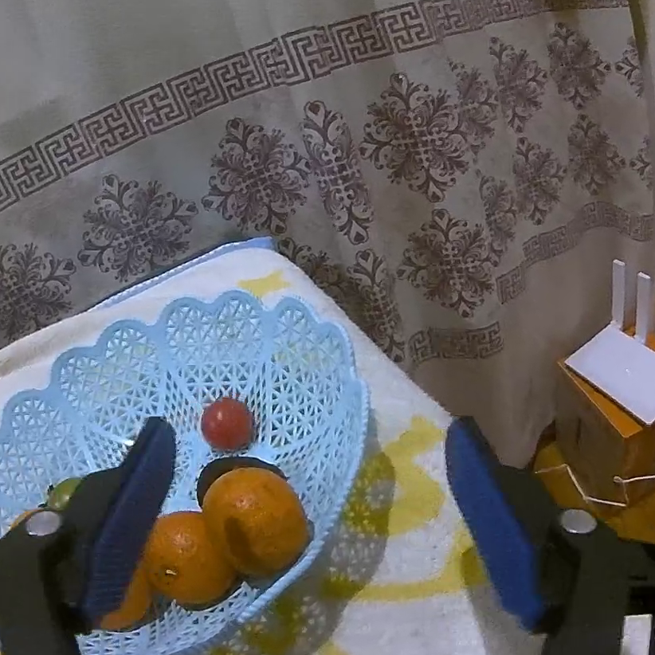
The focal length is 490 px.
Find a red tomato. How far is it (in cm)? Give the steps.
Position in the image: (225, 422)
Endpoints: (200, 424), (253, 424)
Size in pixels = 253 - 200 = 53 px
Physical size ≈ 2.7 cm
Distance = focal length * physical size / size in pixels = 490 * 2.7 / 53 = 25.0 cm
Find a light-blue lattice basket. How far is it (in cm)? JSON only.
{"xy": [120, 367], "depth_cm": 28.4}
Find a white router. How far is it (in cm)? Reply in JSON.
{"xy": [633, 367], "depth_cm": 72.5}
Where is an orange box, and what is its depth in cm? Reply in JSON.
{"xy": [631, 441], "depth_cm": 64.4}
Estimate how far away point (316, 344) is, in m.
0.230
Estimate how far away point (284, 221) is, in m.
0.584
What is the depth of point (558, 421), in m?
0.893
